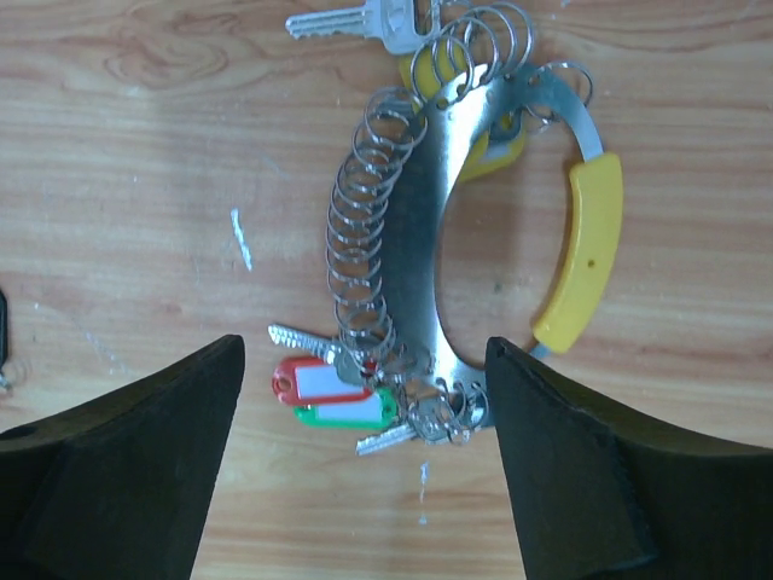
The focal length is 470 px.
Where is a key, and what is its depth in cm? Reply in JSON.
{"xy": [388, 21], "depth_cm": 15.9}
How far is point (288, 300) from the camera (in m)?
0.203
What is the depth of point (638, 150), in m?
0.173
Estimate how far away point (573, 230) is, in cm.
18.0
